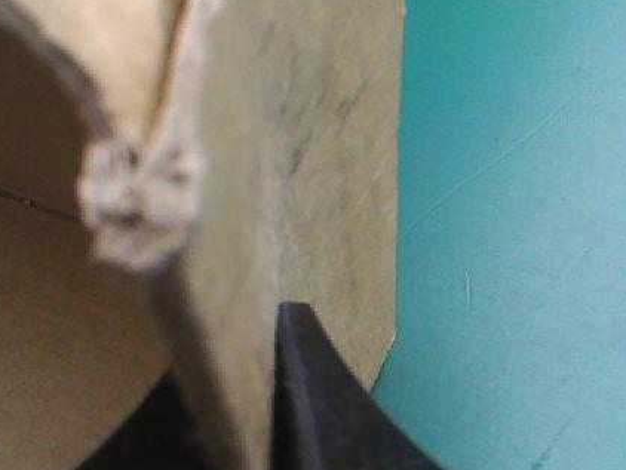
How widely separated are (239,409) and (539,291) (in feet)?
0.547

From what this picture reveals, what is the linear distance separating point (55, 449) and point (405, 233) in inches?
5.04

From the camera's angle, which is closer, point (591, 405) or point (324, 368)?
point (324, 368)

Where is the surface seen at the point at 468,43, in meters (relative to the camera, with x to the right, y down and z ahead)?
(0.059, -0.073, 0.281)

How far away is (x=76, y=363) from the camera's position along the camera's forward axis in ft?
0.713

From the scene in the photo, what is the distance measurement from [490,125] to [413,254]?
0.184ft

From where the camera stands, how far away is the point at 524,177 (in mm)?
252

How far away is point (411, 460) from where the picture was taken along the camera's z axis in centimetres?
8.0

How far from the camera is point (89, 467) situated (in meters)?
0.074

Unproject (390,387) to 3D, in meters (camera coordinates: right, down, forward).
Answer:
(0.023, 0.046, 0.231)

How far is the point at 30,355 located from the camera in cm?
22.2

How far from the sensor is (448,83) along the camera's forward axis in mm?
275

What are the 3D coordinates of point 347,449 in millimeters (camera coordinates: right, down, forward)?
(3, 22, 80)

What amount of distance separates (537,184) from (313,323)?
159 mm

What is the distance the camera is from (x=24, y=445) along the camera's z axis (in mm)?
214

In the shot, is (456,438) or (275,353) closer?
(275,353)

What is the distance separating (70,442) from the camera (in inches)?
8.32

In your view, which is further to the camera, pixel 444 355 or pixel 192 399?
pixel 444 355

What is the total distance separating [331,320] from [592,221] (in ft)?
0.390

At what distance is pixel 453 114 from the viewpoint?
26.9 cm
